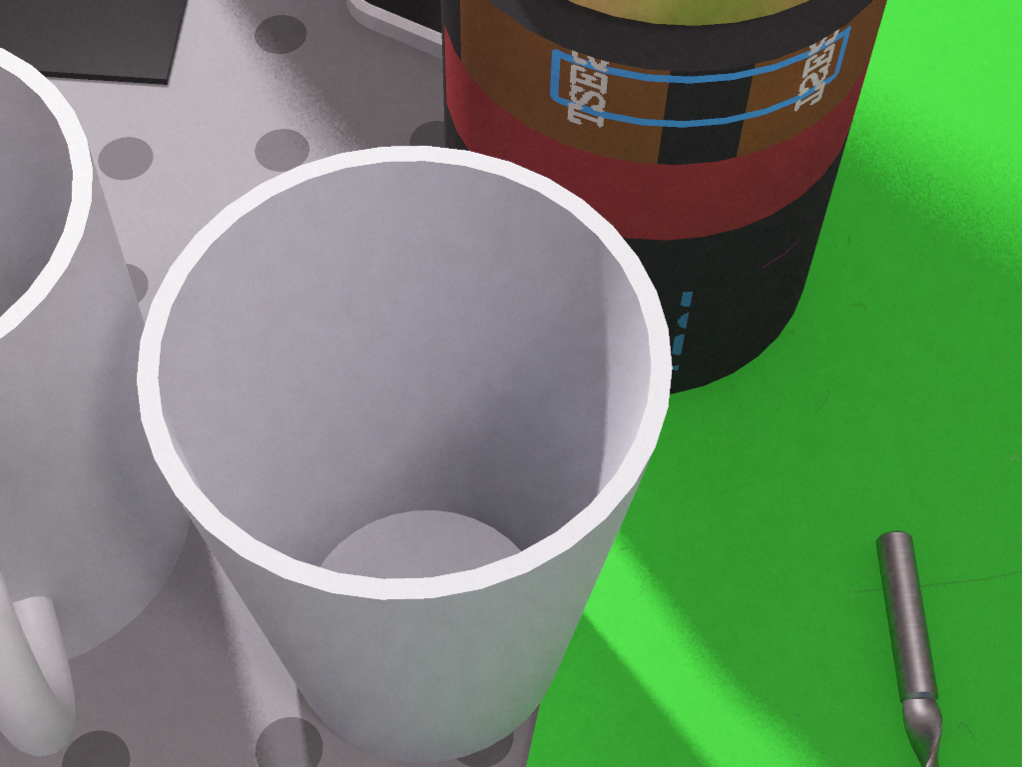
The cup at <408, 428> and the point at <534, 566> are 10 cm apart.
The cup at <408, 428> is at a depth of 32 cm.
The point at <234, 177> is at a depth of 39 cm.
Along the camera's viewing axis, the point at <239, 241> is 26 cm out.
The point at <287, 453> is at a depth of 30 cm.
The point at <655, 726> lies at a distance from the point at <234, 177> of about 16 cm.
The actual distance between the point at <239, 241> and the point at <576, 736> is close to 12 cm.
